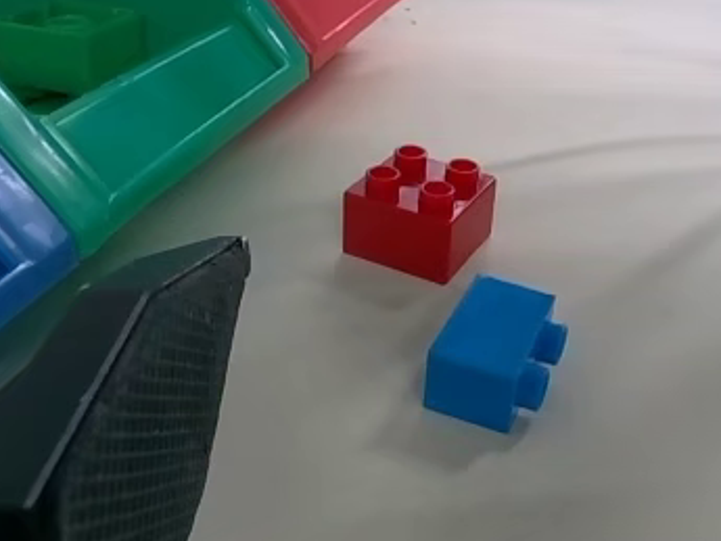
Input: Relative to the camera, is the spot at pixel (212,103) nearer than the spot at pixel (281,1)? True or false?
Output: true
Input: dist the spot at pixel (550,366) to the spot at pixel (212,103)? (in inches)
Output: 4.4
Input: Please estimate how far the spot at pixel (360,429) lies from the spot at pixel (531,519). (in inches)
Output: 1.5
Input: I want to know how far the spot at pixel (531,519) is from the camera. (in inches)
Output: 5.8
Input: Any idea how far the spot at pixel (101,303) is from the spot at pixel (281,1)? (in inches)
Output: 8.1
